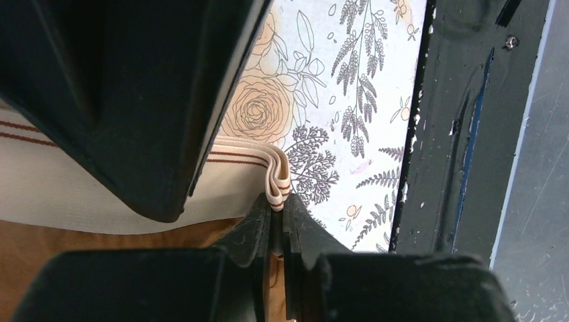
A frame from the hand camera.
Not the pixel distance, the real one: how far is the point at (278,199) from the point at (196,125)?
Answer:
2.8 inches
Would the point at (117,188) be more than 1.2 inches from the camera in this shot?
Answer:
Yes
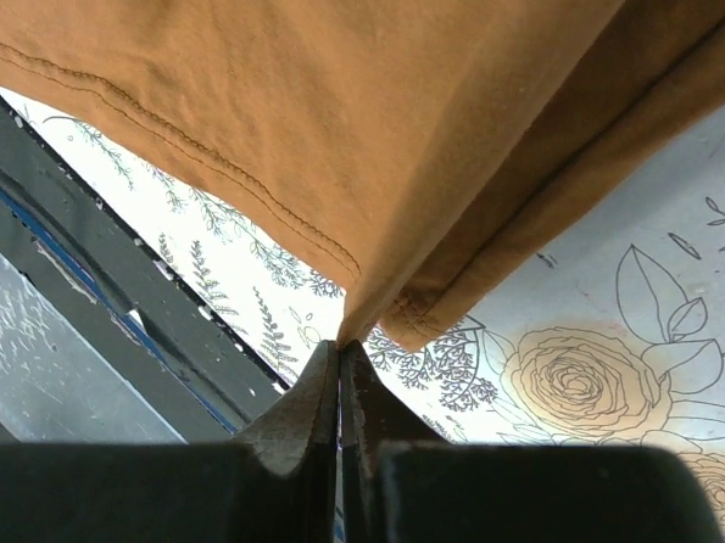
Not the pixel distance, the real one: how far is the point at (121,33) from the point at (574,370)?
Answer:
6.0 inches
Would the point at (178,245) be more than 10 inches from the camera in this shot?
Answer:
No
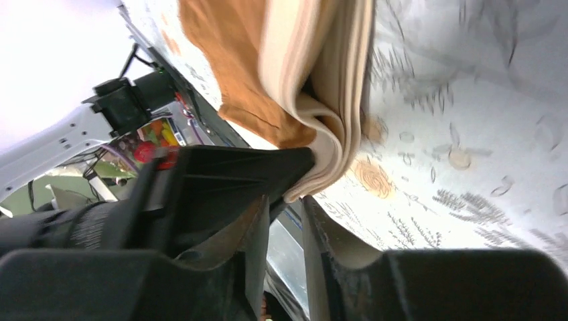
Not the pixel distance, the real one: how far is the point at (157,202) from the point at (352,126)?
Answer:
4.5 inches
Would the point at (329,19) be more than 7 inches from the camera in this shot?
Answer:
No
